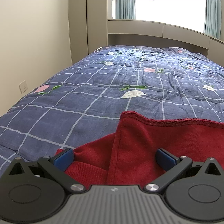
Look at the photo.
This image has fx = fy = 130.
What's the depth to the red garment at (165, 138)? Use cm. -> The red garment at (165, 138) sits about 14.4 cm away.
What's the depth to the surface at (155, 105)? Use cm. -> The surface at (155, 105) sits about 23.8 cm away.
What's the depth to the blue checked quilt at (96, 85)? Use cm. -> The blue checked quilt at (96, 85) sits about 31.0 cm away.
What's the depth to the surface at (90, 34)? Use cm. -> The surface at (90, 34) sits about 146.0 cm away.
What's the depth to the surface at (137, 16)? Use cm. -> The surface at (137, 16) sits about 154.9 cm away.
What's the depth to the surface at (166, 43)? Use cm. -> The surface at (166, 43) sits about 145.6 cm away.
